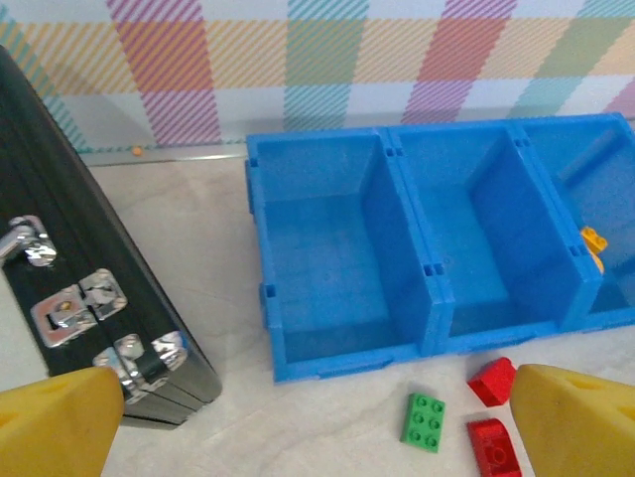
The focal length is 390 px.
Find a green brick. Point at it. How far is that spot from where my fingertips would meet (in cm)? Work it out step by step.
Where the fingertips would meet: at (315, 387), depth: about 9.3 cm
Green brick: at (424, 420), depth: about 37.6 cm
Forward = object depth - fingertip depth = 37.6 - 9.3 = 28.3 cm
Right of the fingertips: about 10.8 cm
Down from the fingertips: about 14.1 cm
Distance = sqrt(forward^2 + right^2 + down^2) = sqrt(28.3^2 + 10.8^2 + 14.1^2) = 33.4 cm
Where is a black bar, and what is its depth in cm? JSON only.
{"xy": [134, 268], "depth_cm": 22.2}
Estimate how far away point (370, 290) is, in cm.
45.4
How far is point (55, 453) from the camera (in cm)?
7.1
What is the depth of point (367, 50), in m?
0.461
